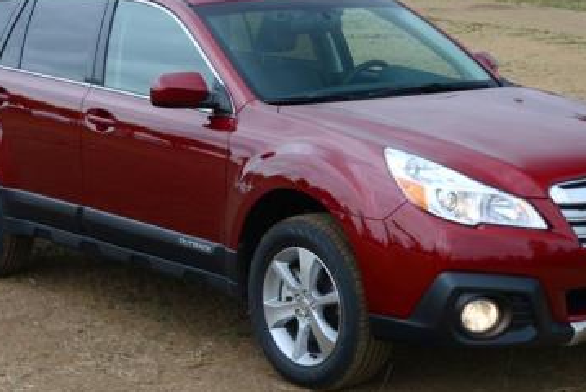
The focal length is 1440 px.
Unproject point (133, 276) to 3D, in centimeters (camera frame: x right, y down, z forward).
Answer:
(-88, 44, 796)

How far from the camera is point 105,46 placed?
690 centimetres

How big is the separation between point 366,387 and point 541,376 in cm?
76

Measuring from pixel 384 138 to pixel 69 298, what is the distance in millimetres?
2528

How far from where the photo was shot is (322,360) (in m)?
5.70

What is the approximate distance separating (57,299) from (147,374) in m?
1.49

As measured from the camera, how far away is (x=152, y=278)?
7883mm

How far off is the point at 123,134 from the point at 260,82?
2.53ft

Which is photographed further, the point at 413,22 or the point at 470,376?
the point at 413,22

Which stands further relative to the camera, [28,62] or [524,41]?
[524,41]

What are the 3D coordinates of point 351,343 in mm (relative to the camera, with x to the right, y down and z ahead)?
(225, 565, 5520)

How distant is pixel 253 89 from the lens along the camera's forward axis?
6.15 meters

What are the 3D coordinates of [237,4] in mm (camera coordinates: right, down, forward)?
(-255, -880, 6625)

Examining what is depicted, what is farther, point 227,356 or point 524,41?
point 524,41

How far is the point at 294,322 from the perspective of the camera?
5959mm

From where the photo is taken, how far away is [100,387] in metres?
5.90

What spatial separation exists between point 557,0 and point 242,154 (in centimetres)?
3074

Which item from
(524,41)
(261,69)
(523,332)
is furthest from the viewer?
(524,41)

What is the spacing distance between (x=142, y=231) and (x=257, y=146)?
89 centimetres

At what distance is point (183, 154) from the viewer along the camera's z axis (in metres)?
6.27

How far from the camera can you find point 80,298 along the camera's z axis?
7.49m

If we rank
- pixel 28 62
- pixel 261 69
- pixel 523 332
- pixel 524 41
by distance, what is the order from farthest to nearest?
pixel 524 41, pixel 28 62, pixel 261 69, pixel 523 332

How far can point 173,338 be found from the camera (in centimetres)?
669
